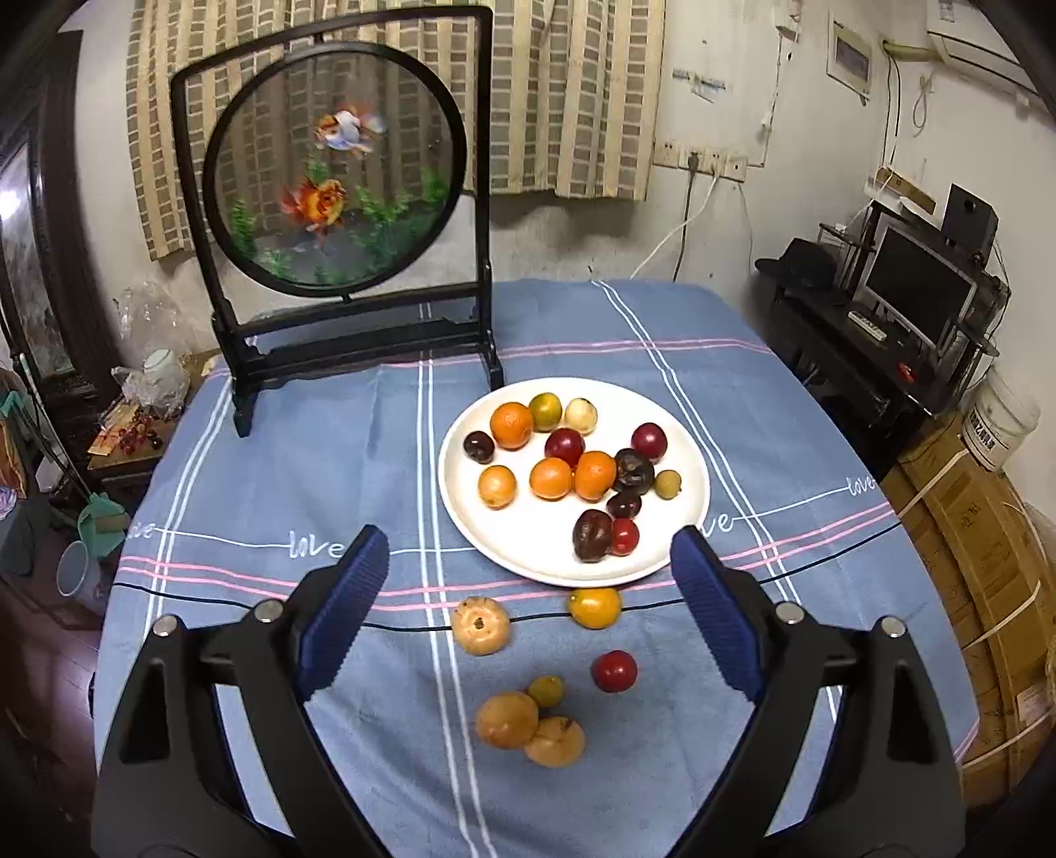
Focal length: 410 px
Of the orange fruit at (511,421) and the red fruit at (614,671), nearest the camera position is the red fruit.
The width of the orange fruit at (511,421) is 1.7 in.
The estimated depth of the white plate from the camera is 13.5 in.
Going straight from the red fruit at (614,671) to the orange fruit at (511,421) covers 9.7 in.
